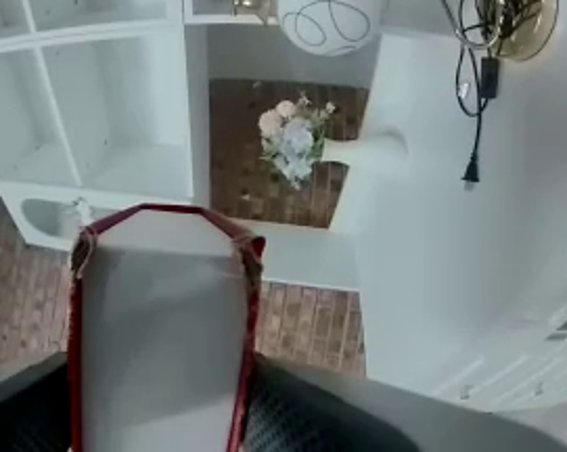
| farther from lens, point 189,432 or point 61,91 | point 61,91 |
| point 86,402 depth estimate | 0.072 meters |
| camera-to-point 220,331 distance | 0.084 meters |
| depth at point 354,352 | 1.344 meters |
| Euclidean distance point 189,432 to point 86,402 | 0.031 meters |
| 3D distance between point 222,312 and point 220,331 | 0.005 meters |
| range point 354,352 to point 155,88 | 1.245 meters |
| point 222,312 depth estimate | 0.084 meters |
